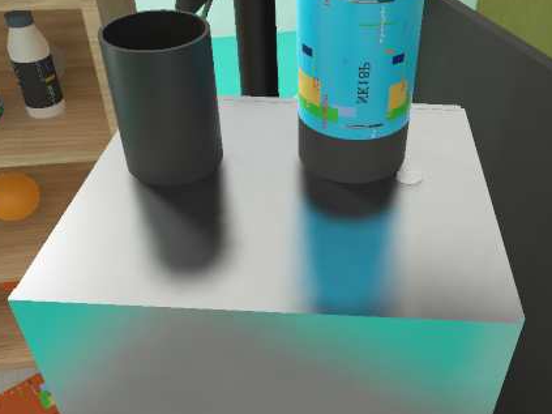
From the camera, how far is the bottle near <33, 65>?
The distance between the lens and the bottle near <33, 65> is 0.748 meters.
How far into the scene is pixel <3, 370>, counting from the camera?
The depth of pixel <3, 370> is 0.987 meters.
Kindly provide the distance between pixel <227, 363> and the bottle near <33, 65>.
The straight-line distance between pixel <227, 363> and the bottle near <33, 65> is 0.536 meters.
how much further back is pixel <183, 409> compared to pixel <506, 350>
Taking pixel <506, 350> as the reference, pixel <183, 409> is farther away by 0.077 meters.
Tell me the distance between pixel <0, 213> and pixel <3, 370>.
Taking depth into account, pixel <0, 213> and pixel <3, 370> are 0.263 meters apart.
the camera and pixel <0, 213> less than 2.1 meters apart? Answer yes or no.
Yes.
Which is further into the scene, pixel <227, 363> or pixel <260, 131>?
Seen from the camera, of pixel <227, 363> and pixel <260, 131> the further one is pixel <260, 131>.
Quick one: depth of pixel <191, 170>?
The estimated depth of pixel <191, 170> from the camera is 0.435 meters.
